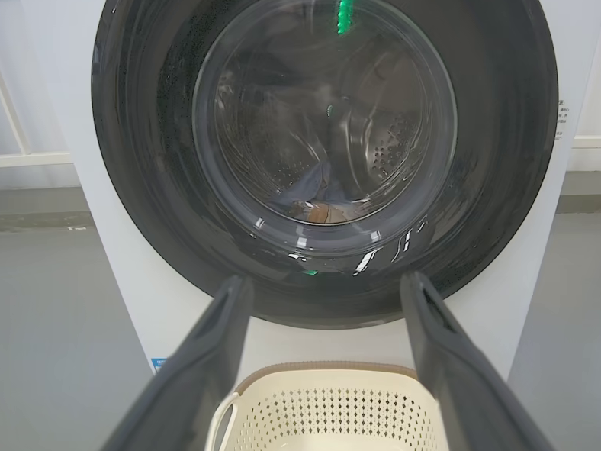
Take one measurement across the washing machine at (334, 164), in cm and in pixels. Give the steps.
True span ≈ 55.0 cm
Opposite edges: (75, 164), (565, 164)
Span in the image = 565 − 75 = 490 px
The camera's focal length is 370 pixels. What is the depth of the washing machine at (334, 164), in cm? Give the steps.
Depth = focal length × true span ÷ span in the image = 370 × 55.0 ÷ 490 = 41.5 cm
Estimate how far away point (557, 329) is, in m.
0.742
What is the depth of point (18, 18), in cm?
86.0
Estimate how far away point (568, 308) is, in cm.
79.6
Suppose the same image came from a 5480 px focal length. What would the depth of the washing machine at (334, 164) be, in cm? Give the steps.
Depth = focal length × true span ÷ span in the image = 5480 × 55.0 ÷ 490 = 615.1 cm
